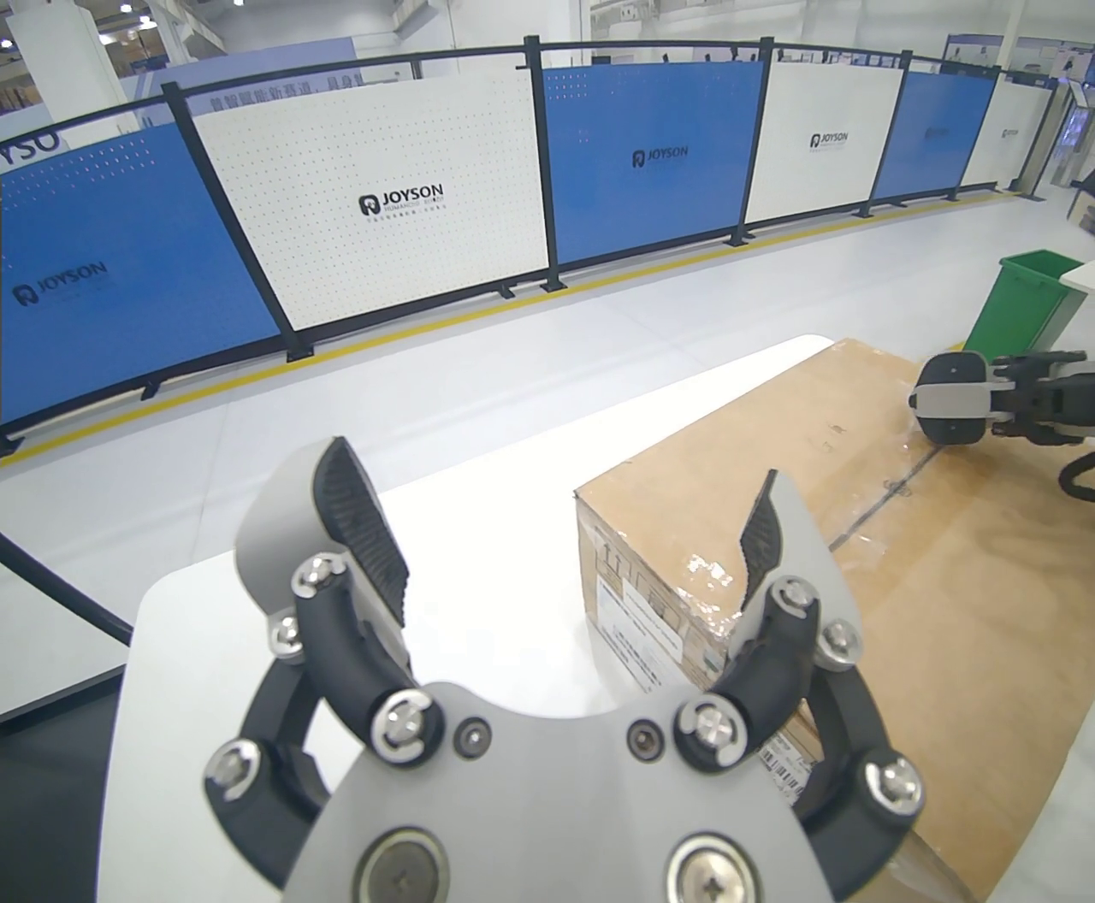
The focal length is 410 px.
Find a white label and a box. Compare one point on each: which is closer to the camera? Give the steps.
White label: pixel (633, 597), depth ≈ 24.3 cm
Box: pixel (963, 553), depth ≈ 20.1 cm
Comparison: 20.1 < 24.3
Closer: box
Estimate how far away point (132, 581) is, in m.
1.163
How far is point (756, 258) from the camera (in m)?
2.647
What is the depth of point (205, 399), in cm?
190.3
